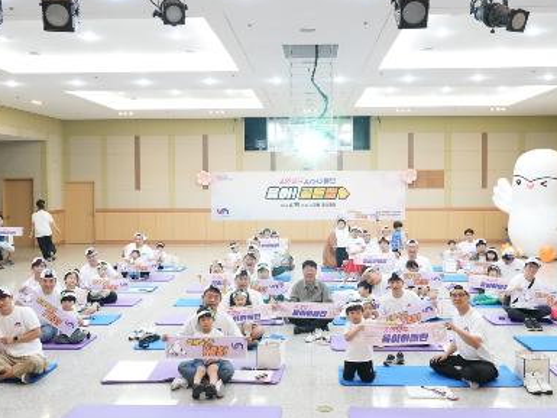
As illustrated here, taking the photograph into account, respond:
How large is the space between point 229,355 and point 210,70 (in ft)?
23.1

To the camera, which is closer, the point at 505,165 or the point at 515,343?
the point at 515,343

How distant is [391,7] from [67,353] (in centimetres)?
608

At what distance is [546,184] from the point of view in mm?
15562

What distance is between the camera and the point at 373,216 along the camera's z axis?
55.8ft

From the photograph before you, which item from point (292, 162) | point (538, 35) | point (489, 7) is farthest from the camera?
point (292, 162)

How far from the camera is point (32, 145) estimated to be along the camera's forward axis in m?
19.1

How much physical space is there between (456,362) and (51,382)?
14.8ft

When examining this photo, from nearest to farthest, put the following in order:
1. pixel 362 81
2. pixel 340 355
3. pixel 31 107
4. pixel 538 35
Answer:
pixel 340 355 < pixel 538 35 < pixel 362 81 < pixel 31 107

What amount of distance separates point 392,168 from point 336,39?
450 inches

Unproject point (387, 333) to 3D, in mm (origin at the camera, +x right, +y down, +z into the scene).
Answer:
(1183, 1355, 6375)

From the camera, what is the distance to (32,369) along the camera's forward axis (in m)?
6.59

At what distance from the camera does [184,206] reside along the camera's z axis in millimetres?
20312

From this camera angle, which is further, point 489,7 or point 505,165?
point 505,165

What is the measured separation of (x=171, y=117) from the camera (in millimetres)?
19697

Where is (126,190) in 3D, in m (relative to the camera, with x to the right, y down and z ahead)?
(-5.27, -0.65, 20.40)

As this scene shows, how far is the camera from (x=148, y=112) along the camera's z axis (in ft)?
59.9

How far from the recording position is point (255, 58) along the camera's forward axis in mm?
10304

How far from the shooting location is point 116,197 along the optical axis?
2044cm

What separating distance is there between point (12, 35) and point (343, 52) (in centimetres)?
560

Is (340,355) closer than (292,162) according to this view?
Yes

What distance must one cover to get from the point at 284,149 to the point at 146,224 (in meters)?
5.42

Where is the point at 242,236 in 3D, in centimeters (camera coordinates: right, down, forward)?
(-124, 94, 2017)
